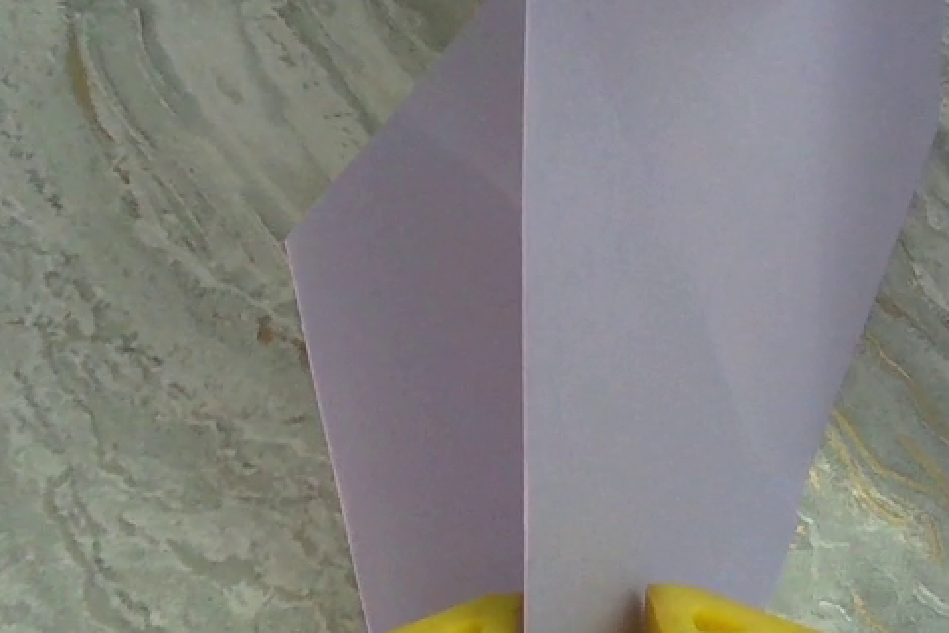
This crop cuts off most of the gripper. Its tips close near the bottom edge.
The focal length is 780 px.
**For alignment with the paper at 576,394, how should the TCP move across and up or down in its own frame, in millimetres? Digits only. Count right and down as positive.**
-2, -27

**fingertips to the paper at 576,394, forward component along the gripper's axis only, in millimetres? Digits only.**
10

